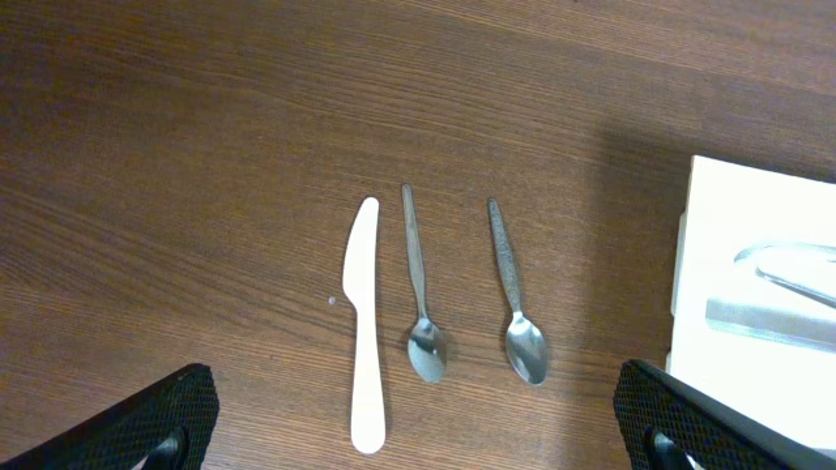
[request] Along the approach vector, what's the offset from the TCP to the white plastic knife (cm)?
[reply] 19.3cm
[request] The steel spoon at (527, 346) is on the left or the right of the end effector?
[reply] right
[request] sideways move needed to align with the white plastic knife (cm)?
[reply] 4.3cm left
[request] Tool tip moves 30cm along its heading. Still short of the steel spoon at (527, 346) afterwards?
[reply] no
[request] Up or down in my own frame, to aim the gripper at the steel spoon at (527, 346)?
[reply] down
